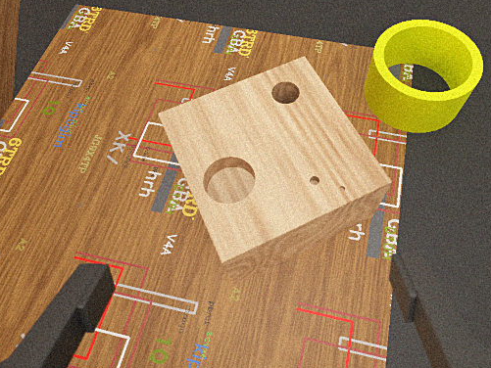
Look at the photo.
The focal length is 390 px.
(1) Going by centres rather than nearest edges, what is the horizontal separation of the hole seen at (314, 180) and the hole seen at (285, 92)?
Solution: 8 cm
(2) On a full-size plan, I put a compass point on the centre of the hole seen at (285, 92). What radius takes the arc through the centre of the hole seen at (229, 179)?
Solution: 8 cm
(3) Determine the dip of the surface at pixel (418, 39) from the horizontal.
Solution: 90°
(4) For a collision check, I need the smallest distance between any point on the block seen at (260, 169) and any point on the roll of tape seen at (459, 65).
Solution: 6 cm
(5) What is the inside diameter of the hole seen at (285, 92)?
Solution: 2 cm
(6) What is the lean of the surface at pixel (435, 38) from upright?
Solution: 0°
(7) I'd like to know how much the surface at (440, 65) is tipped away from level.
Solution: 90°
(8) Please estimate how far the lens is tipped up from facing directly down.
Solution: 26°
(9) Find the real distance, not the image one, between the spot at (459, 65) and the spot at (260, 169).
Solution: 22 cm
